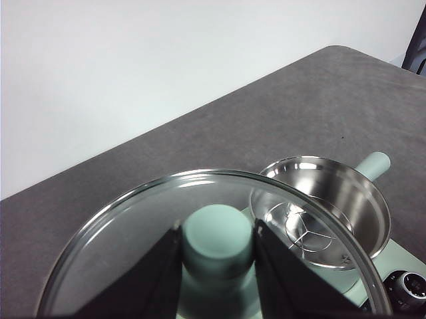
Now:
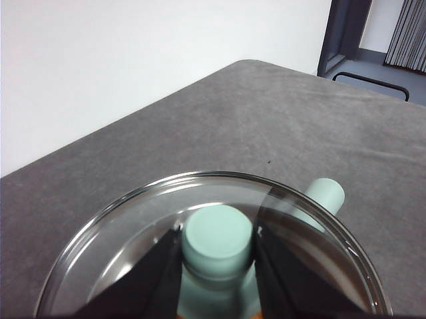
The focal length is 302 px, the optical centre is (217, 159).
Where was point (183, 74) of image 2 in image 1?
[280, 58]
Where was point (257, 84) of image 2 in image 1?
[342, 70]
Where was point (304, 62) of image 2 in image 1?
[392, 46]
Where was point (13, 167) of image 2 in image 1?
[166, 119]
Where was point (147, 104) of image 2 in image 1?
[250, 81]
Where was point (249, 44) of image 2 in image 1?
[340, 31]
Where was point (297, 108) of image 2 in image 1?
[374, 96]
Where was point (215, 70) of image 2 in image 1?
[306, 55]
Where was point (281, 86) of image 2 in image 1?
[364, 74]
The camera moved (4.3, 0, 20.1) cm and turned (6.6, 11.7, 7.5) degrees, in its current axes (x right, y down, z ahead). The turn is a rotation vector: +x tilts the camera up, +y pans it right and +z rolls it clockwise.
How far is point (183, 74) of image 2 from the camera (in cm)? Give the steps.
Match in image 1: (280, 58)
Lens distortion: small
Corrected for the turn = (280, 58) rotated by (-6.6, -11.7, -7.5) degrees = (206, 94)
Disparity in x = 206 - 183 = 23 px
Pixels from centre = 206 - 217 = -11 px
Depth = (focal length * move right - pixels from centre * move ahead) / disparity = (302 * 4.3 - (-11) * 20.1) / 23 = (1298.6 - (-221.1)) / 23 = 1519.7 / 23 = 66.1 cm
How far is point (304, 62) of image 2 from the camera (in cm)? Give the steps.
Match in image 1: (392, 46)
Lens distortion: small
Corrected for the turn = (392, 46) rotated by (-6.6, -11.7, -7.5) degrees = (301, 76)
Disparity in y = 76 - 62 = 14 px
Pixels from centre = 76 - 159 = -83 px
Depth = (focal length * move down - pixels from centre * move ahead) / disparity = (302 * 0 - (-83) * 20.1) / 14 = (0 - (-1668.3)) / 14 = 1668.3 / 14 = 119.2 cm
